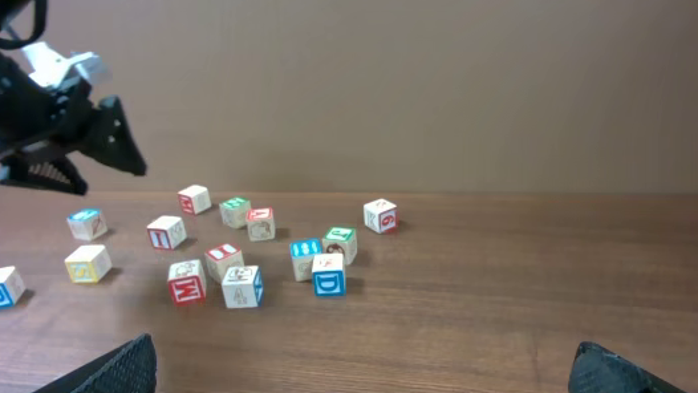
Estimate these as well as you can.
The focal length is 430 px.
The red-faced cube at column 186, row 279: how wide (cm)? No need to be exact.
3 cm
